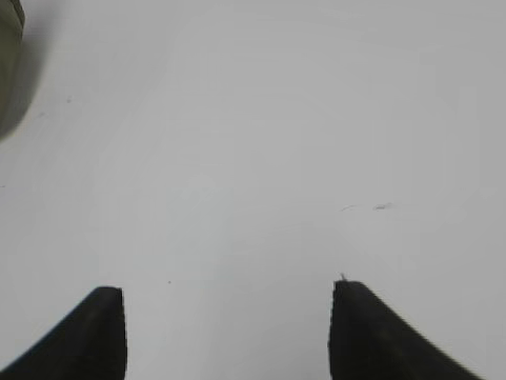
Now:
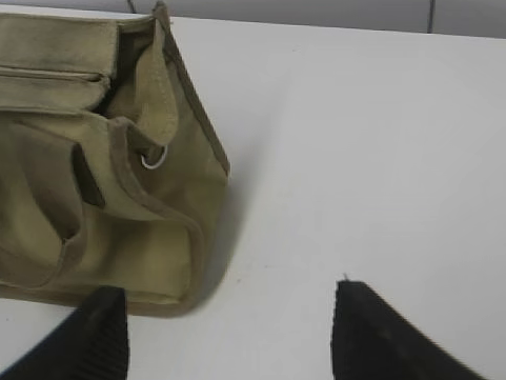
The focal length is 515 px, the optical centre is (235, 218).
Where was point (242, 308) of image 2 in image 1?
[46, 136]
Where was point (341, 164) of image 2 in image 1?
[133, 22]
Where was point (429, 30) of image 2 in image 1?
out of view
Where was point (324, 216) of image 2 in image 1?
[120, 60]
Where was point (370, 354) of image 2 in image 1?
on the gripper
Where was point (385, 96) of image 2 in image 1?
out of view
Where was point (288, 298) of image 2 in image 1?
[91, 123]
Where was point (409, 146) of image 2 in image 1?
[191, 8]
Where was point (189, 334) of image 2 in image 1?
out of view
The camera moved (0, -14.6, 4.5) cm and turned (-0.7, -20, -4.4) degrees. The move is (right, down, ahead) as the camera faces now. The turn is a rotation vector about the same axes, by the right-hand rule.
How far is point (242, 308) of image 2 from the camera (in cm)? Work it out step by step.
Same point in image 1: (46, 136)
Lens distortion: small
Without the rotation = (46, 136) rotated by (0.7, 20, 4.4) degrees = (240, 128)
Parallax in y = 128 − 308 = -180 px
Pixels from centre = 128 − 218 = -90 px
Depth = (focal length × move down − pixels from centre × move ahead) / parallax = (515 × (-14.6) − (-90) × 4.5) / (-180) = (-7519 − (-405)) / (-180) = -7114 / (-180) = 39.5 cm
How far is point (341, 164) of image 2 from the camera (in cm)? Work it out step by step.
Same point in image 1: (133, 22)
Lens distortion: small
Without the rotation = (133, 22) rotated by (0.7, 20, 4.4) degrees = (330, 15)
Parallax in y = 15 − 164 = -149 px
Pixels from centre = 15 − 218 = -203 px
Depth = (focal length × move down − pixels from centre × move ahead) / parallax = (515 × (-14.6) − (-203) × 4.5) / (-149) = (-7519 − (-913.5)) / (-149) = -6605.5 / (-149) = 44.3 cm
